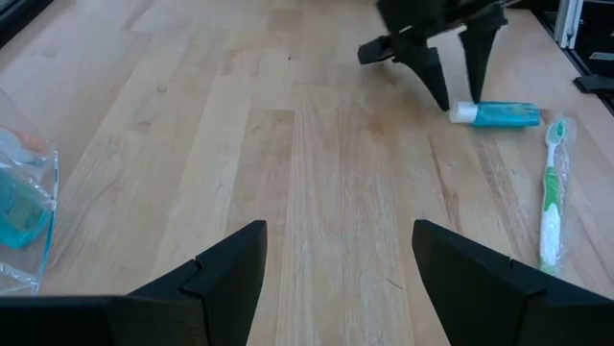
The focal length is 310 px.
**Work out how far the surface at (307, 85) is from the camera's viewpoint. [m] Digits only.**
0.35

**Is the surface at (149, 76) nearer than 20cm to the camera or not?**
No

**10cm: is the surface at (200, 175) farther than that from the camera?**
Yes

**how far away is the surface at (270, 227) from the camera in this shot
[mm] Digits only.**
246

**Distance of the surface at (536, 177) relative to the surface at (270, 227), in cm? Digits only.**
26

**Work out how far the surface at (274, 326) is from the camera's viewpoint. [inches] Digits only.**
8

